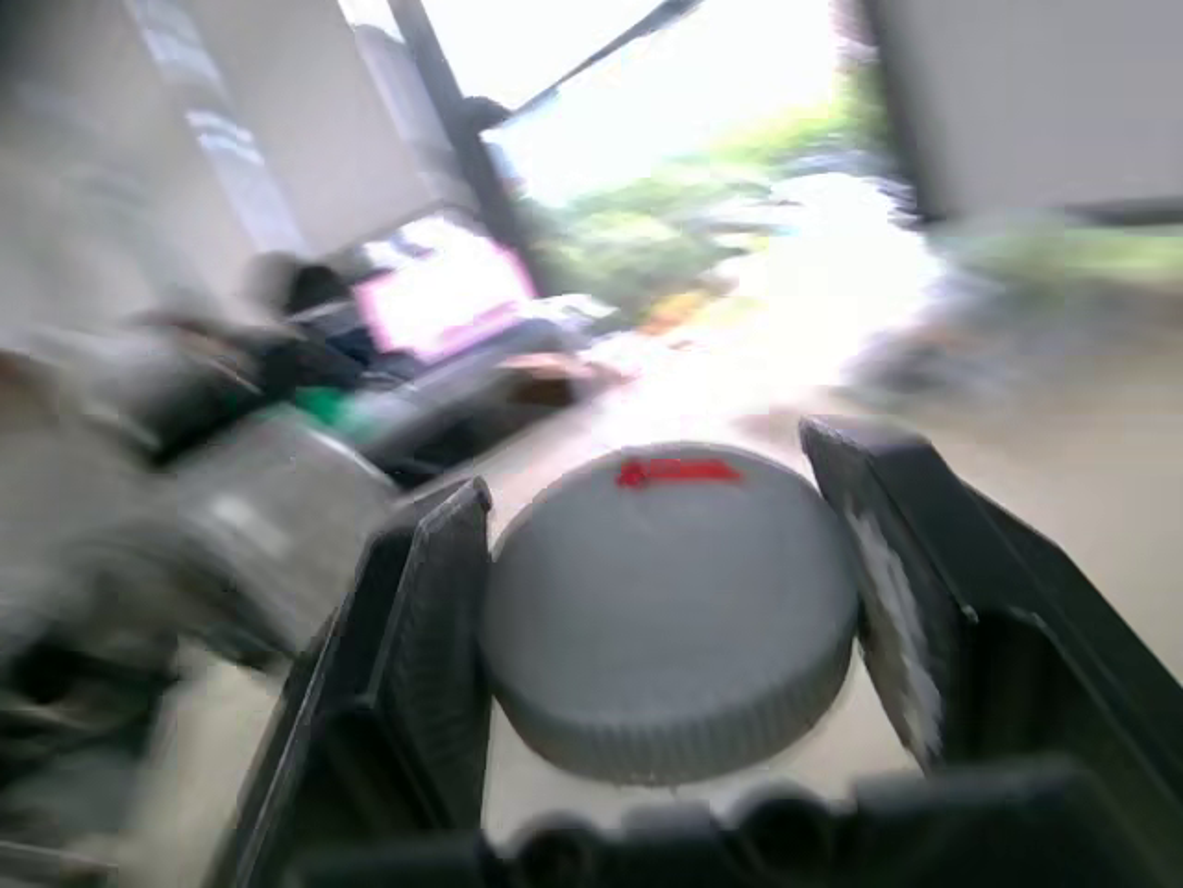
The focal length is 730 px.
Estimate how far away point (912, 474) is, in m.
0.075
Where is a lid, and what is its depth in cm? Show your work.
Location: (670, 602)
Edge pixels: (483, 615), (856, 615)
Apparent size = 856 - 483 = 373 px
Physical size ≈ 4.2 cm
Distance = focal length · physical size / apparent size = 730 · 4.2 / 373 = 8.2 cm
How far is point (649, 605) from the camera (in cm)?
8.3
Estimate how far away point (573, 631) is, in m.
0.083
